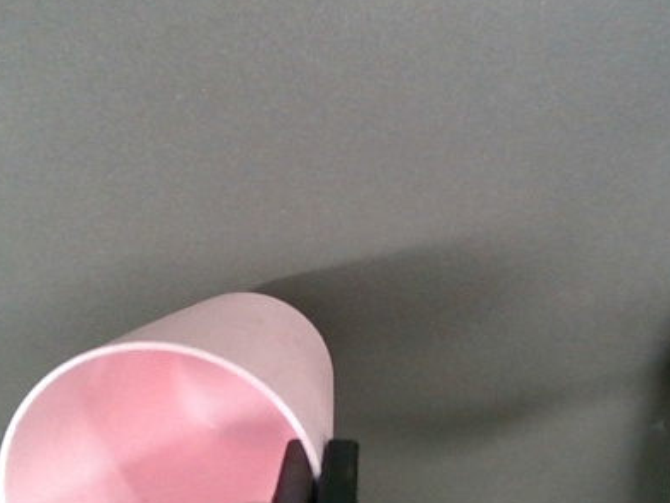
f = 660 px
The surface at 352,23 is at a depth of 21.2 cm.
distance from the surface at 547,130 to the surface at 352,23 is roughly 7.3 cm
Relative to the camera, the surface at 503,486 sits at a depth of 24.6 cm.
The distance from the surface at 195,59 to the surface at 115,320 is 9.6 cm.
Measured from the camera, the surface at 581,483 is 24.5 cm away.
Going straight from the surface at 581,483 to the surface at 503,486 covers 3.0 cm.
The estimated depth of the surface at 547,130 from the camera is 21.7 cm.
